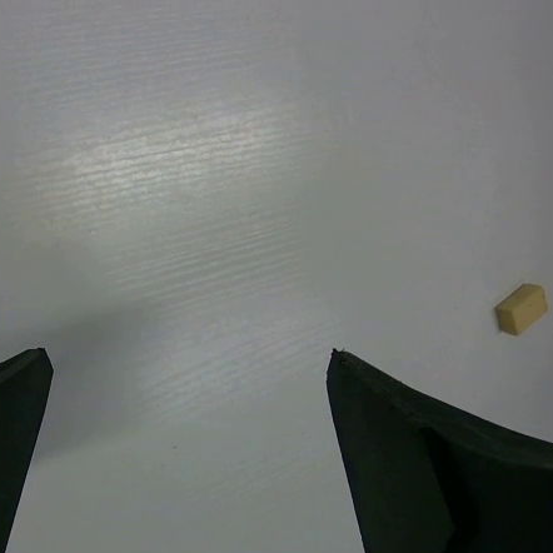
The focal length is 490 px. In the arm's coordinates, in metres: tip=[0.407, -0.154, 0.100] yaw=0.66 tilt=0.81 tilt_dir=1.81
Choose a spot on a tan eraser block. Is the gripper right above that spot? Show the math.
Tan eraser block: at (524, 305)
Spot straight below the gripper: (118, 316)
Error right in the picture: about 0.275 m
Error up in the picture: about -0.014 m (measured parallel to the ground, though from here the point appears above the landing spot)
Picture right, in the arm's axes = (cos(yaw), sin(yaw)) = (cos(0.66), sin(0.66)) = (0.790, 0.613)
Picture up, in the arm's axes = (-sin(yaw), cos(yaw)) = (-0.613, 0.790)
Move = error right * picture right + error up * picture up = 0.275 * (0.790, 0.613) + (-0.014) * (-0.613, 0.790) = (0.226, 0.158) m
New position = tip + move = (0.407, -0.154) + (0.226, 0.158) = (0.633, 0.004) m
Distance to move = sqrt(0.226^2 + 0.158^2) = 0.276 m
Lined up (within 0.02 m)? 0.276 >= 0.02, so no
